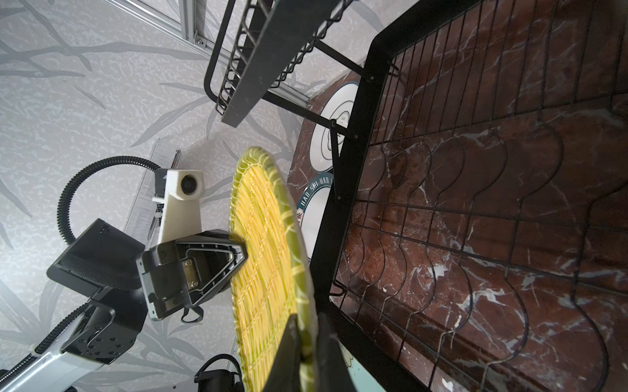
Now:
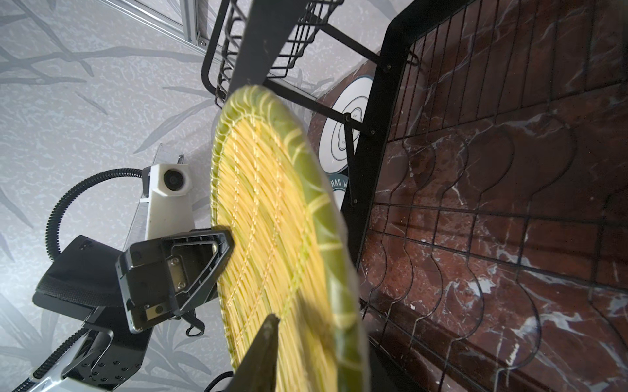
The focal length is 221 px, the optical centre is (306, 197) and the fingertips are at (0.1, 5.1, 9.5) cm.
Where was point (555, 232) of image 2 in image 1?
[492, 226]
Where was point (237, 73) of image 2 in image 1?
[238, 94]
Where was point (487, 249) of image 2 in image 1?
[443, 240]
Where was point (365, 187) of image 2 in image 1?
[348, 186]
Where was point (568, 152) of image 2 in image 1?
[502, 162]
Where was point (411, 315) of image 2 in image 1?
[382, 297]
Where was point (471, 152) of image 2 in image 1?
[434, 158]
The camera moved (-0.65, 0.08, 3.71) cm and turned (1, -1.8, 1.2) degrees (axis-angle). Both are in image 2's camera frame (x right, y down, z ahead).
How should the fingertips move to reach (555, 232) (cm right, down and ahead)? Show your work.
In image 1: (492, 226)
Lens distortion: small
With the camera's turn undone = (492, 226) rotated by (-1, 1.8, -1.2) degrees = (505, 227)
Disparity in x = 505 − 555 = -50 px
Pixels from centre = 505 − 306 = 199 px
Depth = (focal length × move right − pixels from centre × move ahead) ÷ disparity = (221 × (-0.65) − 199 × 3.71) ÷ (-50) = (-143.65 − 738.29) ÷ (-50) = -881.94 ÷ (-50) = 17.6 cm
Right of the camera ≈ 19.9 cm
Down from the camera ≈ 2.6 cm
From the fingertips = (right, down, depth) − fingertips = (19.9, 2.6, 17.6) − (0.1, 5.1, 9.5) = (19.8, -2.5, 8.1) cm
Is that point where the fingertips would close? no
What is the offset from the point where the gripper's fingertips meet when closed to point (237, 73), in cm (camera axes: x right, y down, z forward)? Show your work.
In image 1: (238, 94)
Lens distortion: small
With the camera's turn undone = (238, 94) rotated by (-1, 1.8, -1.2) degrees = (244, 101)
Disparity in y = 101 − 73 = 28 px
Pixels from centre = 101 − 197 = -96 px
Depth = (focal length × move down − pixels from centre × move ahead) ÷ disparity = (221 × 0.08 − (-96) × 3.71) ÷ 28 = (17.68 − (-356.16)) ÷ 28 = 373.84 ÷ 28 = 13.4 cm
Right of the camera ≈ -4.2 cm
Down from the camera ≈ -7.0 cm
From the fingertips = (right, down, depth) − fingertips = (-4.2, -7.0, 13.4) − (0.1, 5.1, 9.5) = (-4.3, -12.1, 3.9) cm
Is that point where the fingertips would close? no
